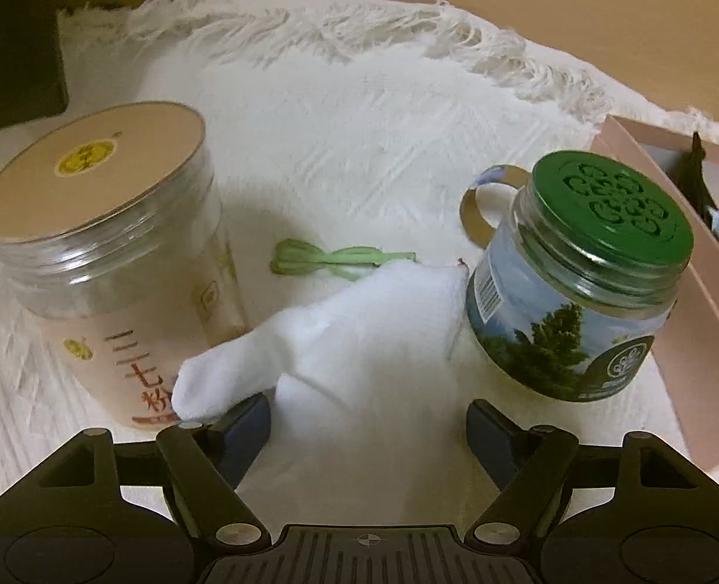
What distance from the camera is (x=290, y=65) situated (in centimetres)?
22.4

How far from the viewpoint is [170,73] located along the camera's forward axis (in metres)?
0.218

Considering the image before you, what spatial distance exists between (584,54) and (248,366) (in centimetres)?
31.5

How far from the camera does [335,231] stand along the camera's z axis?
8.55 inches

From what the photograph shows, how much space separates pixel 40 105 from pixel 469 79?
23.3 cm

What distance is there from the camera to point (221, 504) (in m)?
0.068

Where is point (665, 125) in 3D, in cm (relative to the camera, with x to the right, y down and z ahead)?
(24.1, -13.5, 27.1)

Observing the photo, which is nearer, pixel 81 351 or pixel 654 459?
pixel 654 459

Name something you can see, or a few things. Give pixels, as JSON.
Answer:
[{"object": "white glove", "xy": [358, 336]}]

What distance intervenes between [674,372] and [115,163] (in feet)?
0.778

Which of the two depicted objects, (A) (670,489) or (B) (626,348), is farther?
(B) (626,348)

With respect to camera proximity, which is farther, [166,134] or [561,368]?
[561,368]

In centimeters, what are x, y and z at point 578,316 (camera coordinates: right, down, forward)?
(7.0, 0.7, 12.9)

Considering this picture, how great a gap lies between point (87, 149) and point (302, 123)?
13.9cm

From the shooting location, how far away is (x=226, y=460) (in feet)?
0.330

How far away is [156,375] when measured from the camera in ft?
0.399

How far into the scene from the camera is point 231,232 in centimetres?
20.4

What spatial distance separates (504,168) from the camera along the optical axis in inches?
8.42
